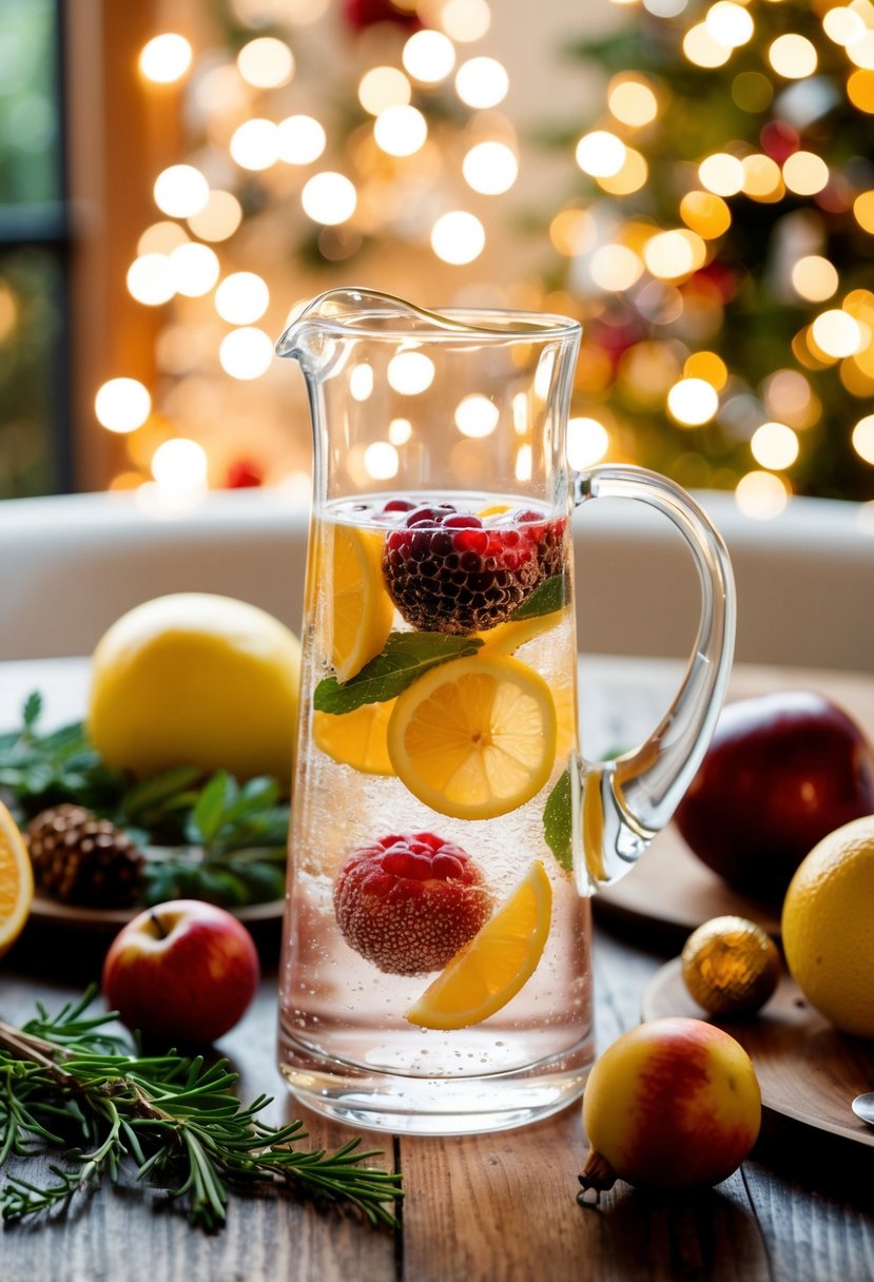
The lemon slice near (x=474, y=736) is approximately 2.1 inches in width.
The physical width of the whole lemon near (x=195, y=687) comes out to 2.9 inches.
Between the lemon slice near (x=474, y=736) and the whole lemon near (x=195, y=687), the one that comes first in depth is the lemon slice.
